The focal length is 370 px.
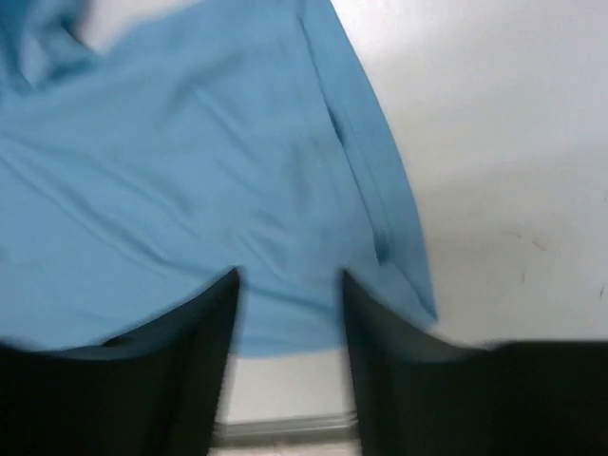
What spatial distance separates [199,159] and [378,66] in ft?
0.45

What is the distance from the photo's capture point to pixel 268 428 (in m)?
0.36

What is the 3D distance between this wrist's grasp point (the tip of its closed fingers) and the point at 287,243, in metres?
0.13

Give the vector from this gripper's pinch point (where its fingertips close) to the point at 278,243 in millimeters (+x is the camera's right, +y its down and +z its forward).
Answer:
(-13, -9, 130)

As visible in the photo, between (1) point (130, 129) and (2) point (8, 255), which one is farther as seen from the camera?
(2) point (8, 255)

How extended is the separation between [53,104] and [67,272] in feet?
0.46

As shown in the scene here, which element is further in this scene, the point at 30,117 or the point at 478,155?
the point at 30,117

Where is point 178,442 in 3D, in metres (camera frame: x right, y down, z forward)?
(-0.027, 0.045, 0.079)

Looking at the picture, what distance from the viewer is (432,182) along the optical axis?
9.82 inches

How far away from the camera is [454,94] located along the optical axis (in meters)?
0.23

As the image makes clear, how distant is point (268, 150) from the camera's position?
0.844 feet

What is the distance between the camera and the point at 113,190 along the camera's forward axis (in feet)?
0.95

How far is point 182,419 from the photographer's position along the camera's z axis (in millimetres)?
81

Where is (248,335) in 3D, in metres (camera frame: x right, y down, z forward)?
(-0.048, 0.088, 0.322)

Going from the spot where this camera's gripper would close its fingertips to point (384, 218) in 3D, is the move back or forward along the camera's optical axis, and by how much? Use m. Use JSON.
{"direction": "forward", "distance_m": 0.114}

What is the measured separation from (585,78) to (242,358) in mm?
320

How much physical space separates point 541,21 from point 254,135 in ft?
0.60

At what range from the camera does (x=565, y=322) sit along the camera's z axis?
10.40 inches

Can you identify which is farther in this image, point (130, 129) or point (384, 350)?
point (130, 129)

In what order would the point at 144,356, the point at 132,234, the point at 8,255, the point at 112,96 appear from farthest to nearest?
the point at 8,255 → the point at 132,234 → the point at 112,96 → the point at 144,356

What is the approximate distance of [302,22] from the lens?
0.23 metres

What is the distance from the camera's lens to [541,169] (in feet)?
0.77

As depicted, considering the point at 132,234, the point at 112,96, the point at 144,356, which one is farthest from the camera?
the point at 132,234

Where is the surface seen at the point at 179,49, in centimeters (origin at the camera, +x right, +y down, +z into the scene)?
(-8.4, -12.3, 24.8)

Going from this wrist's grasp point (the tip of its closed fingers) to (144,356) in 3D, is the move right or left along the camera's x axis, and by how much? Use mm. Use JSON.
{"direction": "left", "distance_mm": 21}

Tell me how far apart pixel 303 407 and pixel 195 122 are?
26.1cm

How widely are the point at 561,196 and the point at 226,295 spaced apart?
0.744 ft
